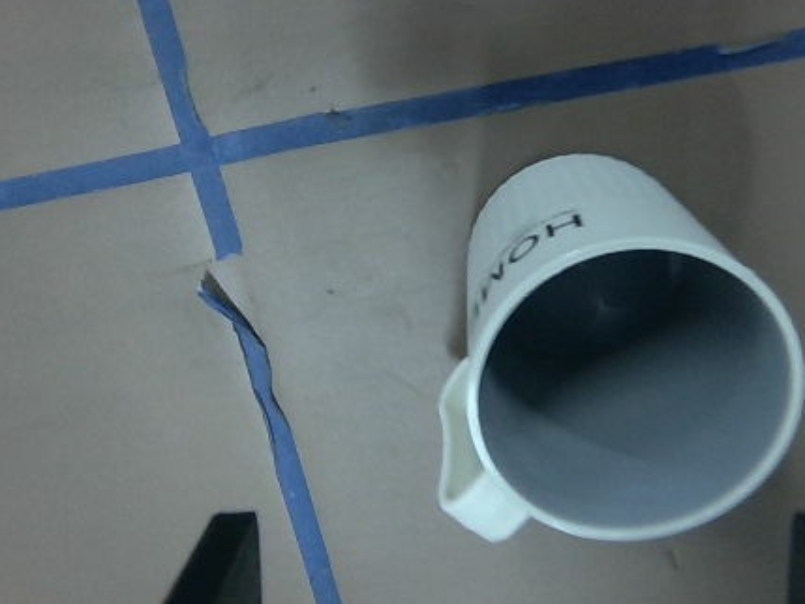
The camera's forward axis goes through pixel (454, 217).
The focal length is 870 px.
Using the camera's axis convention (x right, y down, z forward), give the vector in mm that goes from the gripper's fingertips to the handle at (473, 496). -7, 18, 77
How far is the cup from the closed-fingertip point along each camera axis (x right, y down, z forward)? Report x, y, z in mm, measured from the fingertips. 41, 1, 119
